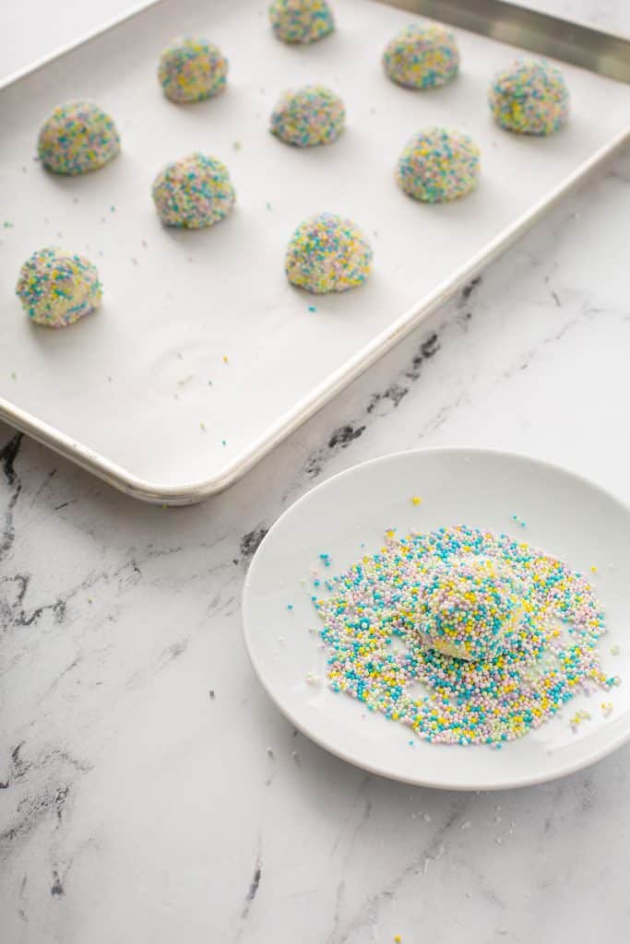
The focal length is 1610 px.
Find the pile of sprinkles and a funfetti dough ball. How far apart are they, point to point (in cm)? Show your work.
Pile of sprinkles: pixel (445, 678), depth ~ 58.9 cm
Funfetti dough ball: pixel (469, 608), depth ~ 57.9 cm
Difference across the image ~ 2.7 cm
Depth difference = 58.9 - 57.9 = 1.0 cm
Total distance = sqrt(difference across the image**2 + depth difference**2) = sqrt(2.7**2 + 1.0**2) = 2.9 cm
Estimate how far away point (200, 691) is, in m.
0.615
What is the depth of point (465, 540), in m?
0.633
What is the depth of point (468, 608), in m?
0.579
